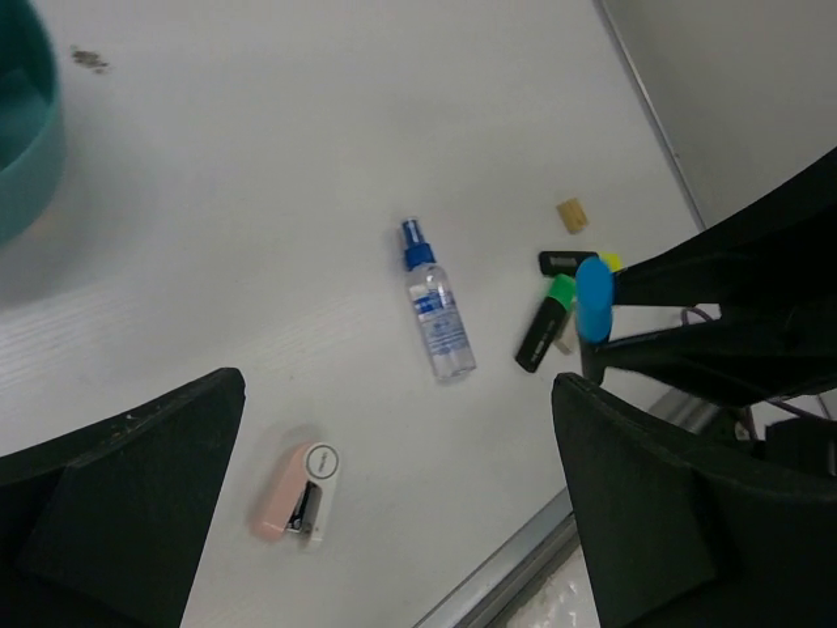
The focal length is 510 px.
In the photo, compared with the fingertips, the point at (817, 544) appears lower.
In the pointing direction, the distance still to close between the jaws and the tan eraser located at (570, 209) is 34.1 centimetres.
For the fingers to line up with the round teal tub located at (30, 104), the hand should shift 21.0 centimetres to the left.
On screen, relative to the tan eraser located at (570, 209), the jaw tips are lower.
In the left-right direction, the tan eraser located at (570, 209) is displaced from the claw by 16.5 centimetres to the right.
